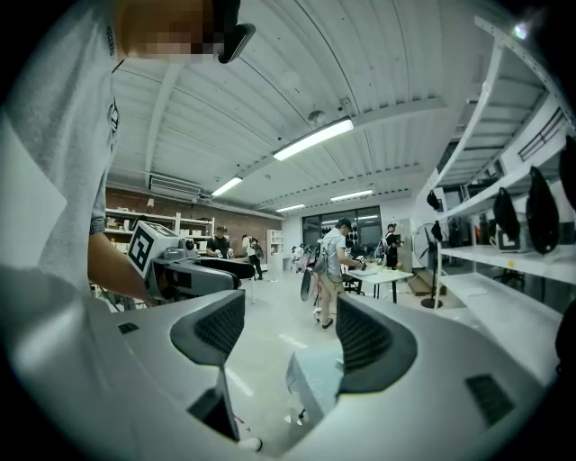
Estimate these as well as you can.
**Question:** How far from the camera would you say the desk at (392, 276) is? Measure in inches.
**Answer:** 53.2

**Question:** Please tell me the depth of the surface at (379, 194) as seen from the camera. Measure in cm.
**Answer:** 426.6

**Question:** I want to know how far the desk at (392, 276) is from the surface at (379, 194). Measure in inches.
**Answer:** 154.4

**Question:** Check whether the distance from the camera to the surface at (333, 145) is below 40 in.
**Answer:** no

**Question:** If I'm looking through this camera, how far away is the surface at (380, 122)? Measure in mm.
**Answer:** 1300

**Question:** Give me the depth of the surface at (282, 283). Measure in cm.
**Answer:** 395.5

